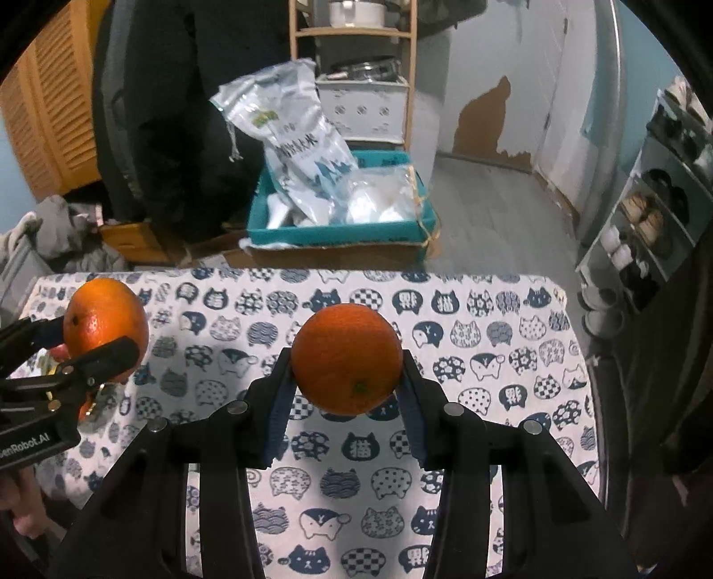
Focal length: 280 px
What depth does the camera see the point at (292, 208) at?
548 mm
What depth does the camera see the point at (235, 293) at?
354 mm
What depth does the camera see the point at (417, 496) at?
213 mm
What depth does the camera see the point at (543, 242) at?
981 mm
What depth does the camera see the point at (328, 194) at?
515 mm
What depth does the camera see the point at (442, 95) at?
767 mm
